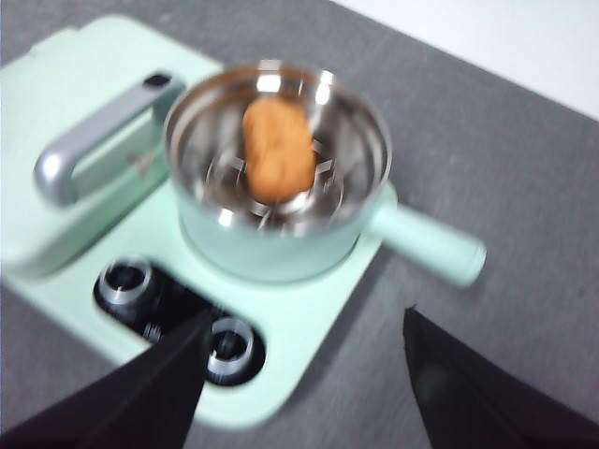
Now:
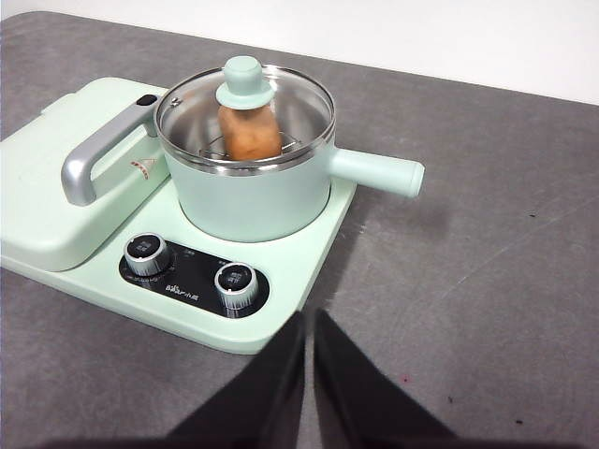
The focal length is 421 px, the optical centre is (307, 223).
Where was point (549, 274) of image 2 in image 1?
[583, 375]
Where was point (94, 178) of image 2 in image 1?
[76, 174]
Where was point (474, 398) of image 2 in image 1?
out of view
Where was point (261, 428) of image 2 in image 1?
on the gripper
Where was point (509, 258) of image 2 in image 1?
[544, 345]
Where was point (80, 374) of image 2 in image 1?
[36, 399]
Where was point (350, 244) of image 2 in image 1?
[368, 288]
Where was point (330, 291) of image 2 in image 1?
[335, 347]
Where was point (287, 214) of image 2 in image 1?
[305, 267]
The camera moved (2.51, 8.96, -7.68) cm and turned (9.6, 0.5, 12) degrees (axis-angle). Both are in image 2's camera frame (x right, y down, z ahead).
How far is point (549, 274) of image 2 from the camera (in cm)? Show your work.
In image 1: (583, 375)
Lens distortion: small
With the camera's turn undone = (583, 375) rotated by (-9.6, -0.5, -12) degrees = (630, 392)
Shift in y = 392 − 274 = 118 px
Pixels from centre = 392 − 223 = 169 px
Depth = (focal length × move down − pixels from centre × move ahead) ÷ shift = (421 × 8.96 − 169 × (-7.68)) ÷ 118 = (3772.16 − (-1297.92)) ÷ 118 = 5070.08 ÷ 118 = 43.0 cm
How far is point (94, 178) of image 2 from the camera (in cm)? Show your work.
In image 1: (76, 174)
Lens distortion: small
With the camera's turn undone = (76, 174) rotated by (-9.6, -0.5, -12) degrees = (72, 294)
Shift in y = 294 − 178 = 116 px
Pixels from centre = 294 − 223 = 71 px
Depth = (focal length × move down − pixels from centre × move ahead) ÷ shift = (421 × 8.96 − 71 × (-7.68)) ÷ 116 = (3772.16 − (-545.28)) ÷ 116 = 4317.44 ÷ 116 = 37.2 cm
